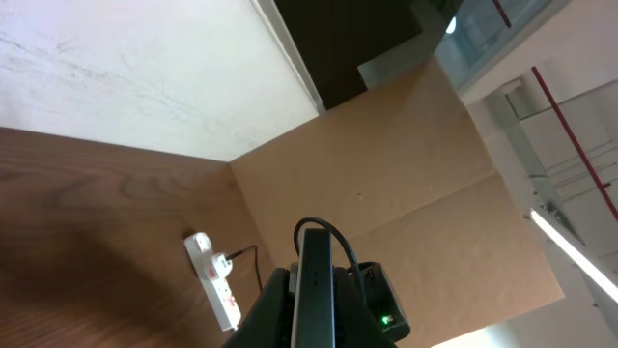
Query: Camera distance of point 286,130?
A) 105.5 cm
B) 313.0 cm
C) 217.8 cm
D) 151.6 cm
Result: A
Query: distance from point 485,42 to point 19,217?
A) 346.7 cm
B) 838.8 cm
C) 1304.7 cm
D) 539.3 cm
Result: A
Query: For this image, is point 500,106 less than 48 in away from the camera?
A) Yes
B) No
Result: B
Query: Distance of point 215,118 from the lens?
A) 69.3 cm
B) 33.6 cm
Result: A
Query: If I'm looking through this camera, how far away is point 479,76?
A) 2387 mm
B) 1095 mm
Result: A
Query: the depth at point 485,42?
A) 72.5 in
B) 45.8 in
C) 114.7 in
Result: C
